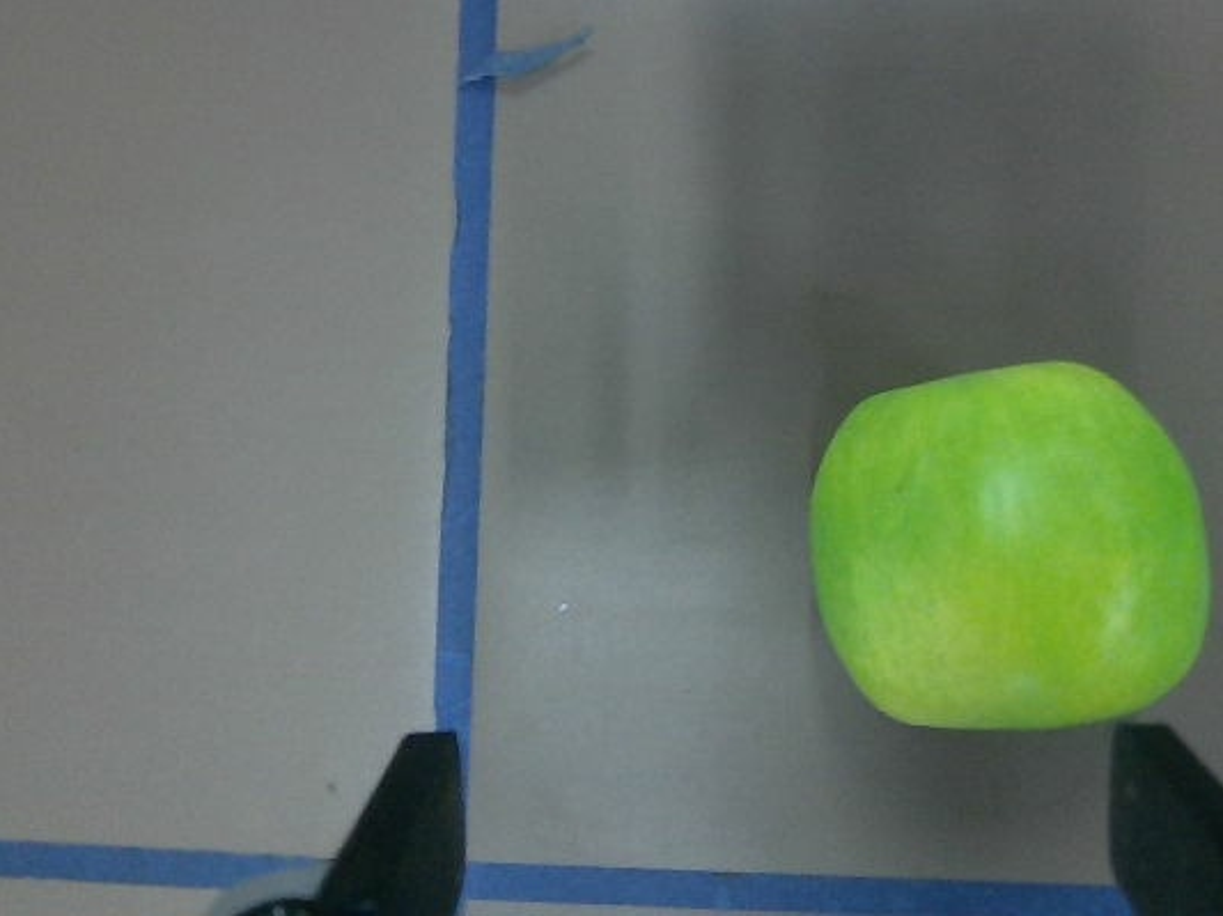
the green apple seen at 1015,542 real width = 7.8 cm
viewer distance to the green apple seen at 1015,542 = 19.7 cm
